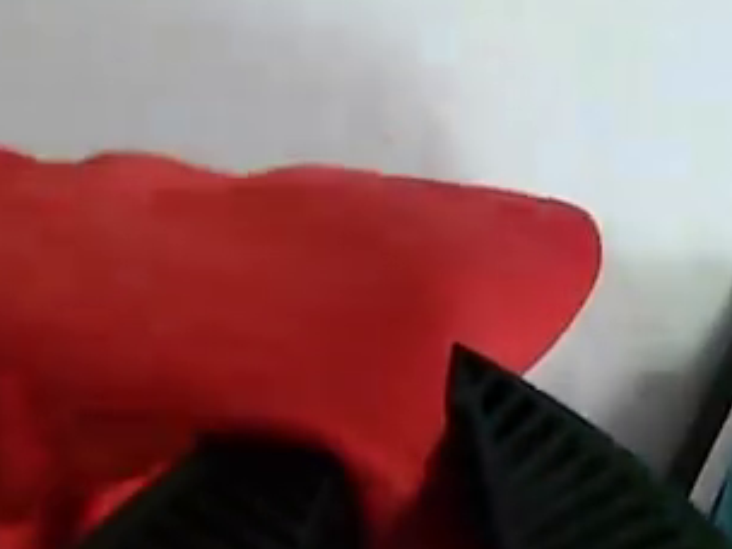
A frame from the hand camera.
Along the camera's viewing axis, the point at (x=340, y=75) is 10.0 inches out.
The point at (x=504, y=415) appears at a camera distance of 4.9 inches.
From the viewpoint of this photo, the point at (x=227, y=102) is 9.8 inches away.
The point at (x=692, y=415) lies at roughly 9.9 inches from the camera.
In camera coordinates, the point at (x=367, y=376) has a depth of 5.1 inches.
